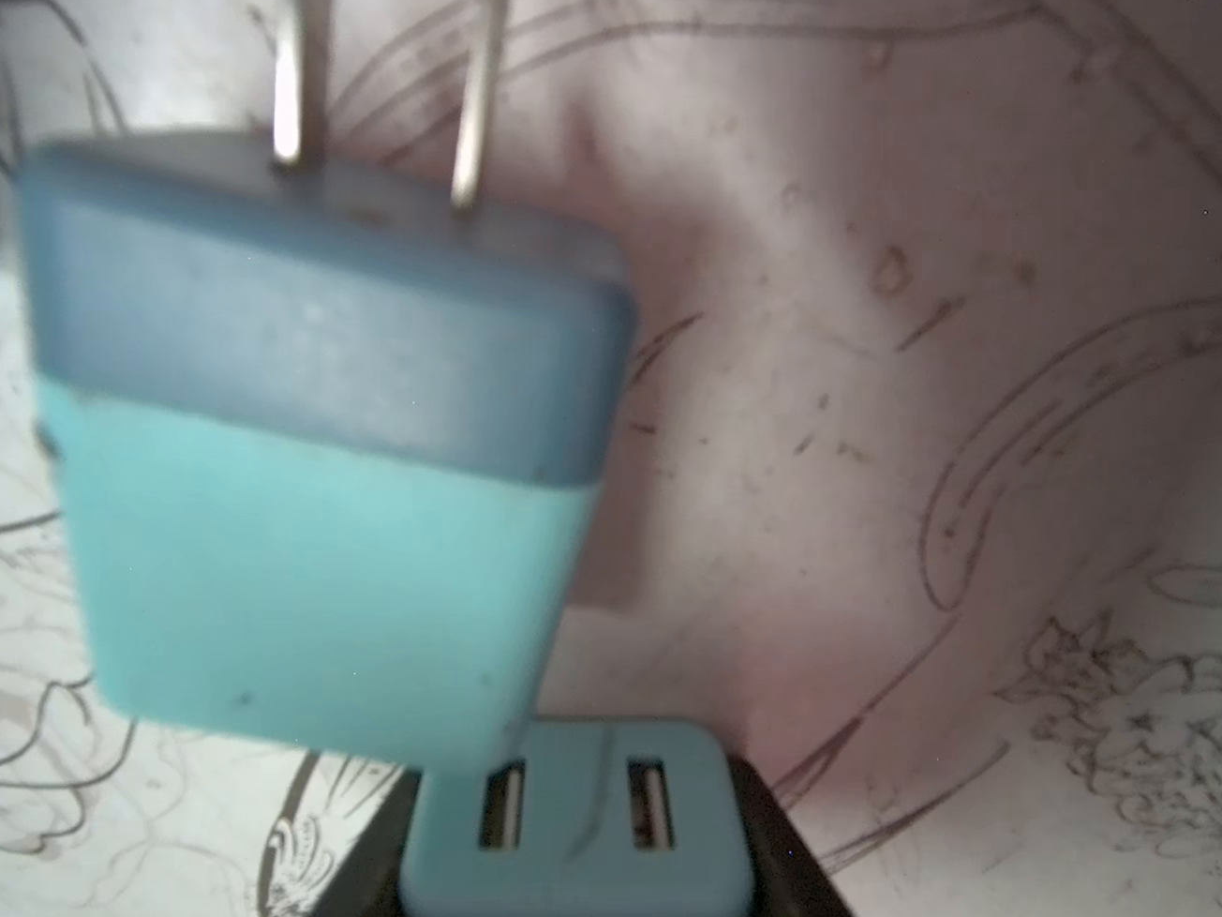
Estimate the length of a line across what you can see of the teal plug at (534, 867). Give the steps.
True span ~ 4.0 cm
Edge pixels: (402, 867), (753, 867)
Span in the image = 753 - 402 = 351 px
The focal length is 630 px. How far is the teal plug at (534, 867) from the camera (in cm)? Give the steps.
Depth = focal length * true span / span in the image = 630 * 4.0 / 351 = 7.2 cm
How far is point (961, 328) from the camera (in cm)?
6.8
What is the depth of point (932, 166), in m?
0.061
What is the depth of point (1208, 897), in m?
0.108
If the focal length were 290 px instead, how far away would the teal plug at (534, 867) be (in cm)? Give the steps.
Depth = focal length * true span / span in the image = 290 * 4.0 / 351 = 3.3 cm
